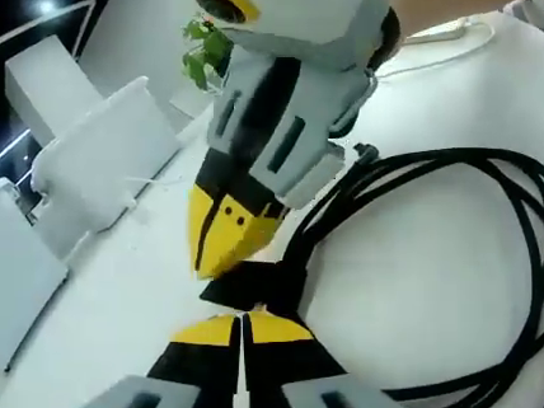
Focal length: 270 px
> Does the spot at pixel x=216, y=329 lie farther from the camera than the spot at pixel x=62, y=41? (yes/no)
No
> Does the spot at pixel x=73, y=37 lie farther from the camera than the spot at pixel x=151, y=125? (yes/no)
Yes
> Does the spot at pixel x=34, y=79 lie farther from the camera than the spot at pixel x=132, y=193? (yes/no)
Yes
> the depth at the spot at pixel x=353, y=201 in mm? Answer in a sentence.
It's roughly 165 millimetres from the lens.
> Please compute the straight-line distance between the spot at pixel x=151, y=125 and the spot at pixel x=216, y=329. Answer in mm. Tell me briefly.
Approximately 686 millimetres.
